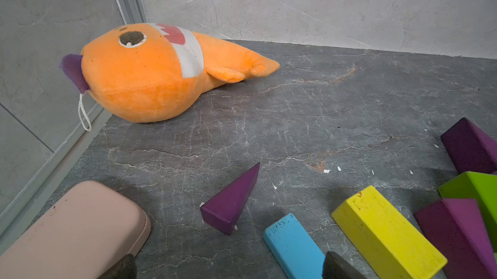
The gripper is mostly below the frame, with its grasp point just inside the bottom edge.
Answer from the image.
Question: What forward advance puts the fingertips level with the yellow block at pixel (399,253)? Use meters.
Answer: 0.022

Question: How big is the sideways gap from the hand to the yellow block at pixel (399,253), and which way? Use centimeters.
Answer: right 11.2

